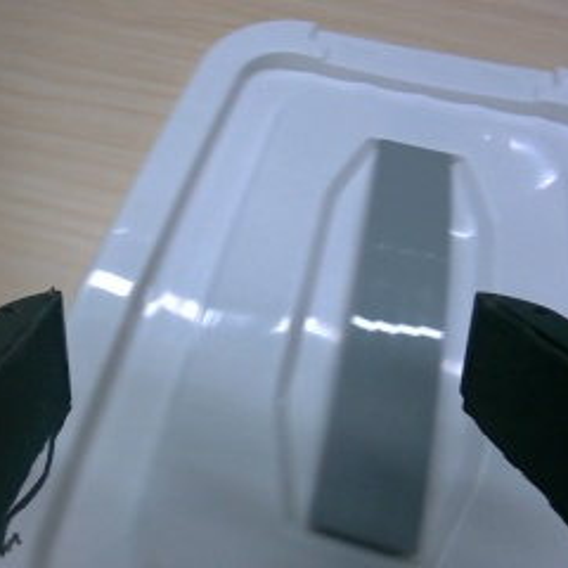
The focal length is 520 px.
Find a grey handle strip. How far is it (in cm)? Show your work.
Location: (396, 356)
Endpoints: (344, 340), (440, 357)
Apparent size = √((440 - 344)² + (357 - 340)²) = 97 px
Actual size ≈ 2.7 cm
Depth = focal length · actual size / apparent size = 520 · 2.7 / 97 = 14.5 cm
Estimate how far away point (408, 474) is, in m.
0.131
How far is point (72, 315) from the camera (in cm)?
15.1
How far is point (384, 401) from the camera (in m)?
0.141
